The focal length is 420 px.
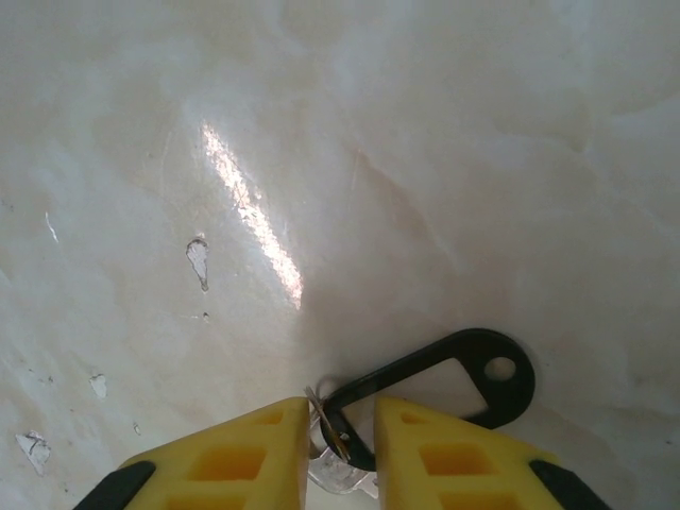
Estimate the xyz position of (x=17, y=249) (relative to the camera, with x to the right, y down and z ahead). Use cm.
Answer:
(-8.7, -0.3, 11.1)

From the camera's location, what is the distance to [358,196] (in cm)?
8.3

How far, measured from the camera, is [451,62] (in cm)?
7.2

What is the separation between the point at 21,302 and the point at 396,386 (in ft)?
0.35

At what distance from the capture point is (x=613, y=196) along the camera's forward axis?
7.2cm

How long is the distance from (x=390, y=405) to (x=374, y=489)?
0.110ft

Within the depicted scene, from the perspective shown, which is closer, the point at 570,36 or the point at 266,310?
the point at 570,36

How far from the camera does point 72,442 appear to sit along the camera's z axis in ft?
0.42

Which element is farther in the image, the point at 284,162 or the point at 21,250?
the point at 21,250

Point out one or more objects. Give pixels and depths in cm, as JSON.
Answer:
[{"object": "key", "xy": [517, 391], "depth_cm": 8.4}]

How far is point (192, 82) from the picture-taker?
0.280ft

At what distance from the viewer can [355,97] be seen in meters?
0.08

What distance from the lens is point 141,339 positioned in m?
0.11

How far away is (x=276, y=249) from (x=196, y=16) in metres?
0.05

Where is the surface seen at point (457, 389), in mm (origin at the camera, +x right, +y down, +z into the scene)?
(25, 28, 89)

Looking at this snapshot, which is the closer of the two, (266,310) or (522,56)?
(522,56)

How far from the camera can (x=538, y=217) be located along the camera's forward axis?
2.98 inches

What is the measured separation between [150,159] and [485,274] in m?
0.08
